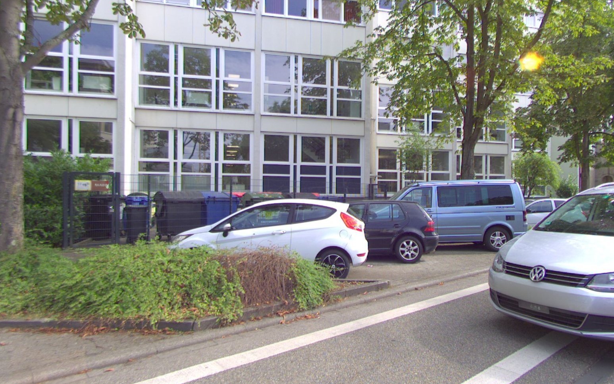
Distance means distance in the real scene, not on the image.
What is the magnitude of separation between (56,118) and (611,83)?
27881 mm

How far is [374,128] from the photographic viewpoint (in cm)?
2369

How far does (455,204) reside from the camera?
10982mm

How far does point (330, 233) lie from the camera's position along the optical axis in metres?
6.97

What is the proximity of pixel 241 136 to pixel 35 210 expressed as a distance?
11.6 metres

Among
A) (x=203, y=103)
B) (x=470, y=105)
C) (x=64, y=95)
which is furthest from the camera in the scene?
(x=203, y=103)

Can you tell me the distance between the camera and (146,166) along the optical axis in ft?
57.8

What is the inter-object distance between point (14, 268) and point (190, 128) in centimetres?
1308

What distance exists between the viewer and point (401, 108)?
53.8 feet

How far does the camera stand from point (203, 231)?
7.20 meters

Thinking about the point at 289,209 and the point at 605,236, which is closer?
the point at 605,236

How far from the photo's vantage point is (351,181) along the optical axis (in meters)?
15.8

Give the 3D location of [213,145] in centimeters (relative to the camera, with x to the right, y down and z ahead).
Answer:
(-425, -203, 1807)

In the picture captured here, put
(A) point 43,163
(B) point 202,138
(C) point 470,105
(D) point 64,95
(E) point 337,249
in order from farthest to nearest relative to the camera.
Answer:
(B) point 202,138
(D) point 64,95
(C) point 470,105
(A) point 43,163
(E) point 337,249

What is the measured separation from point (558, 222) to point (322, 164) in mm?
14601

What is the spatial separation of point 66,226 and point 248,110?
32.9ft

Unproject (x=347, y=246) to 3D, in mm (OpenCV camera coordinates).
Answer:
(710, 916, 6912)

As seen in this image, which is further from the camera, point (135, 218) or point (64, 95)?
point (64, 95)

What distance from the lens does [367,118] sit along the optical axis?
64.0 ft

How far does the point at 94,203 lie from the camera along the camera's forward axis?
468 inches

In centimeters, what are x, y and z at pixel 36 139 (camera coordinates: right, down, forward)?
(-1309, -245, 1929)

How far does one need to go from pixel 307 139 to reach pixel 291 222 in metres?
16.8

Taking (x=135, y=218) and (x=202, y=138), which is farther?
(x=202, y=138)
